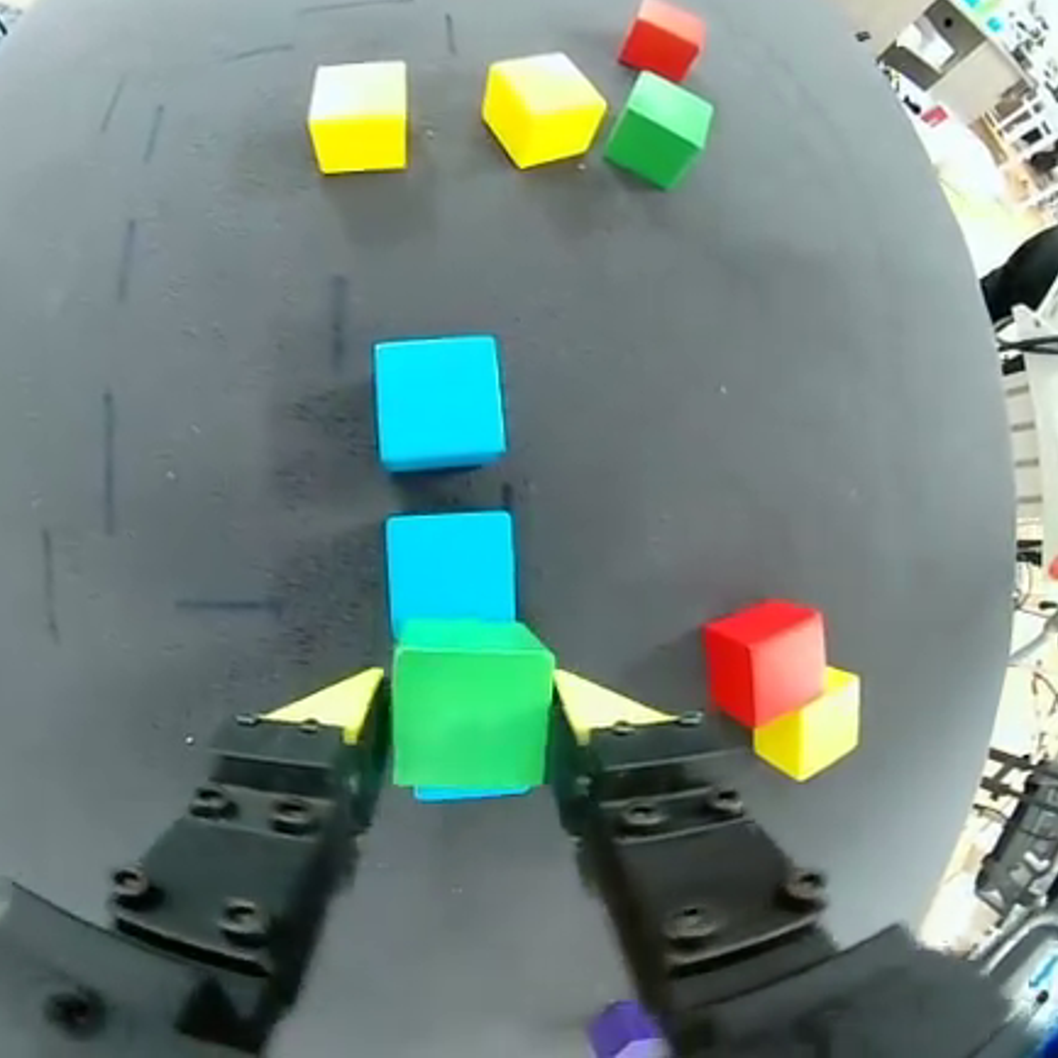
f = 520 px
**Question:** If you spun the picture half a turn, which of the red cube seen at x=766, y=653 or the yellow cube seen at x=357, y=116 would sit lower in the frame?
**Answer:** The yellow cube.

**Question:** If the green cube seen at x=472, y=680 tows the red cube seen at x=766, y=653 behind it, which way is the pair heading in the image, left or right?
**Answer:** Left.

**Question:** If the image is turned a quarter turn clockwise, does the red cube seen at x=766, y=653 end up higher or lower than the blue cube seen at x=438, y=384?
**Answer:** Lower.

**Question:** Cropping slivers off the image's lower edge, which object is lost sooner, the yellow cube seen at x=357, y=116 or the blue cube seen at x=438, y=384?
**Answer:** The blue cube.

